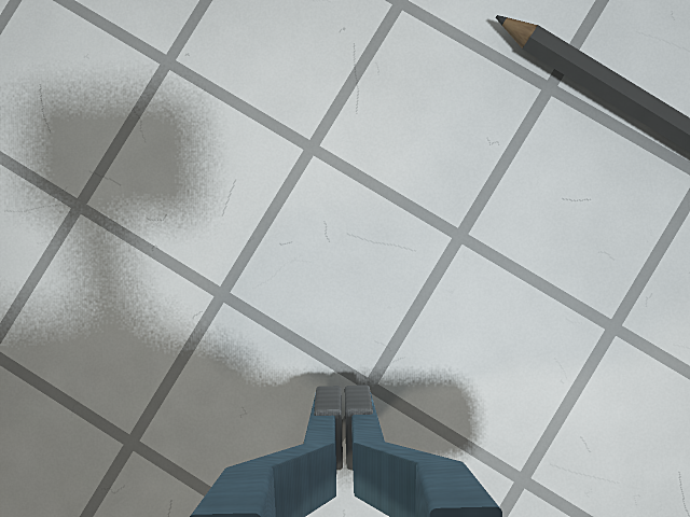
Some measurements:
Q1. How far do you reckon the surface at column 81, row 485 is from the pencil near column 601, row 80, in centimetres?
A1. 20.7cm

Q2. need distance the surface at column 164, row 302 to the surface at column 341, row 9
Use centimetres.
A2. 11.2cm

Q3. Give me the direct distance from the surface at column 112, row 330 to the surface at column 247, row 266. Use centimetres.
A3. 4.9cm

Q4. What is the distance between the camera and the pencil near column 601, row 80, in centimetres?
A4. 15.2cm

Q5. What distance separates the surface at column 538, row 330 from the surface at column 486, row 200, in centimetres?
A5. 4.4cm

